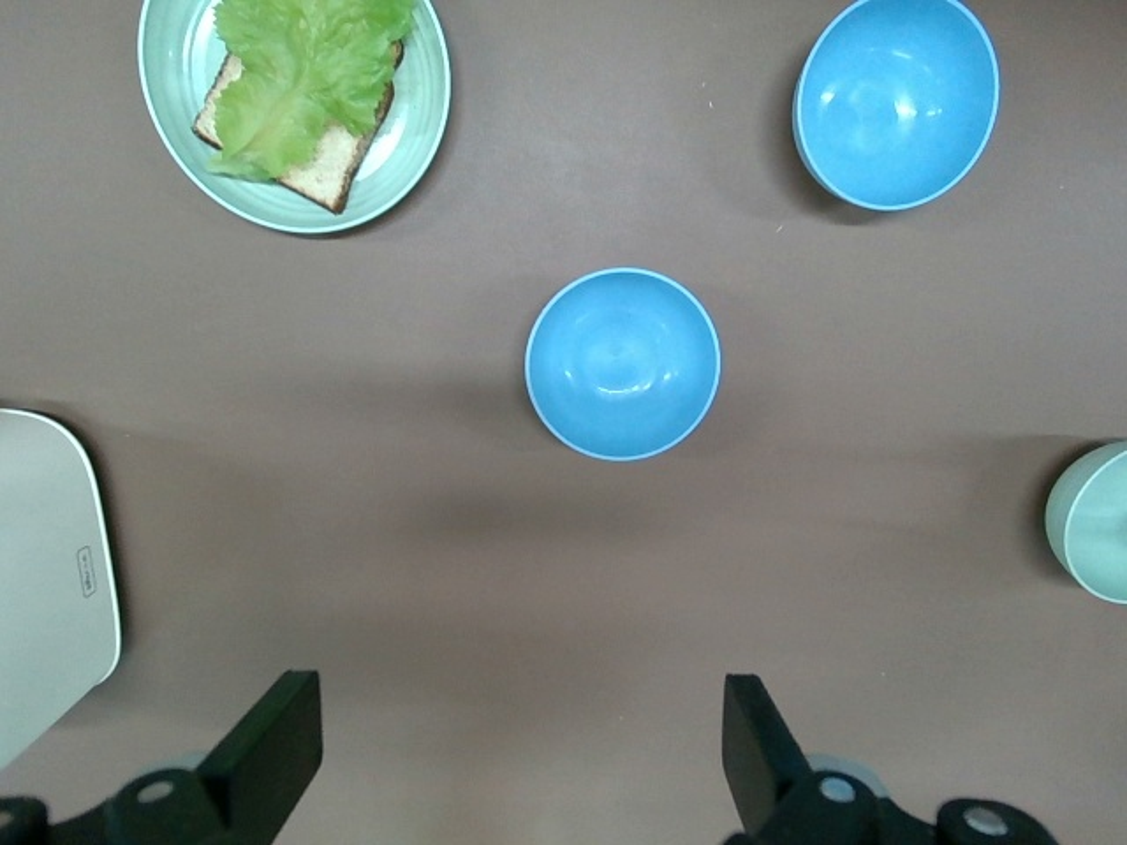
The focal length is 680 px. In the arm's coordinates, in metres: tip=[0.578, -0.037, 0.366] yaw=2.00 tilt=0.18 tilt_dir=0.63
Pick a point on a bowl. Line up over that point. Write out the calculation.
Bowl: pixel (624, 344)
Where the gripper would land: (536, 397)
Gap right in the image ≈ 0.066 m
Gap up in the image ≈ 0.030 m
Image right, in the arm's axes = (cos(yaw), sin(yaw)) = (cos(2.00), sin(2.00)) = (-0.416, 0.909)
Image up, in the arm's axes = (-sin(yaw), cos(yaw)) = (-0.909, -0.416)
Move = gap right × image right + gap up × image up = 0.066 × (-0.416, 0.909) + 0.030 × (-0.909, -0.416) = (-0.055, 0.048) m
New position = tip + move = (0.578, -0.037) + (-0.055, 0.048) = (0.523, 0.011) m
Distance to move = √((-0.055)² + 0.048²) = 0.073 m
Lined up to begin with (within 0.02 m)? 0.073 ≥ 0.02, so no
